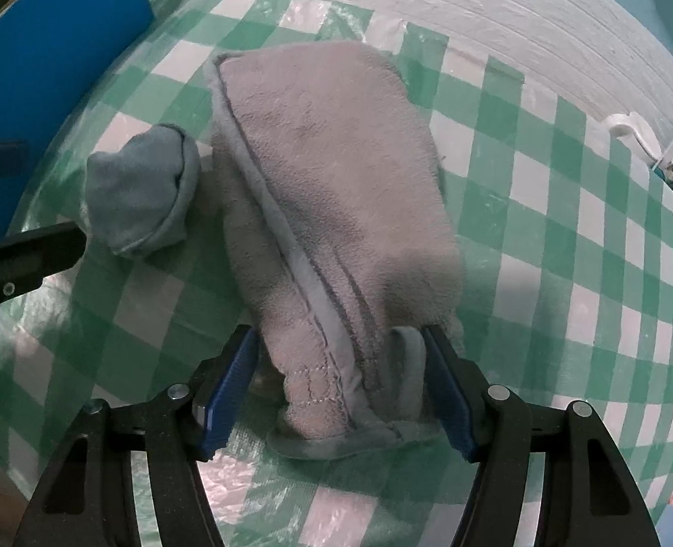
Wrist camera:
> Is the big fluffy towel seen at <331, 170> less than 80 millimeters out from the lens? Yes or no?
No
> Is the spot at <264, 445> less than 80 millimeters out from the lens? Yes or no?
No
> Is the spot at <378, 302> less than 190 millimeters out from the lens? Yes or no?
Yes
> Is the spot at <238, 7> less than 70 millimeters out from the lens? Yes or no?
No
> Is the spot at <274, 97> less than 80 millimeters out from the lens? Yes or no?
No
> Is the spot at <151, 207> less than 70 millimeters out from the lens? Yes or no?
No
